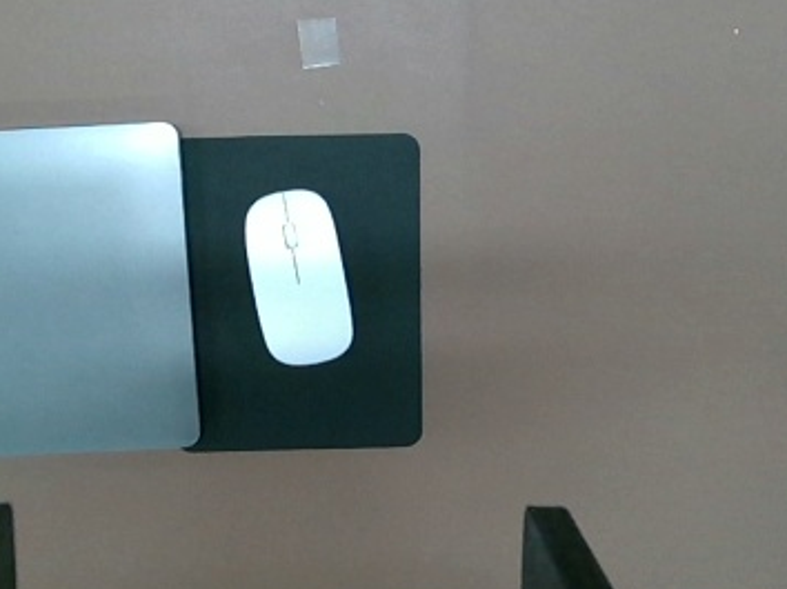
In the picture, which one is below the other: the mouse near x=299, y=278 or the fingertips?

the fingertips

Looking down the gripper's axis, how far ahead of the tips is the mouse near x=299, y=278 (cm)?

about 36.9 cm

